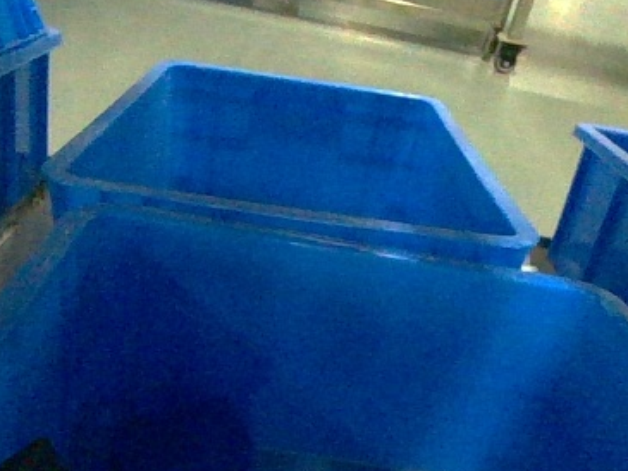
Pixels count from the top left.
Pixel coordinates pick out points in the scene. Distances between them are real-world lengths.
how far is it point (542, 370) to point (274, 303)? Roughly 0.172 m.
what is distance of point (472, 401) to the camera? Roughly 0.440 m.
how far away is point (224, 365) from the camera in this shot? Roughly 0.437 m.
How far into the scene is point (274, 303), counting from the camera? Roughly 0.420 m.
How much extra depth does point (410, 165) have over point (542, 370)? Roughly 0.398 m.
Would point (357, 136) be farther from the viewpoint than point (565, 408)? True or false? True.
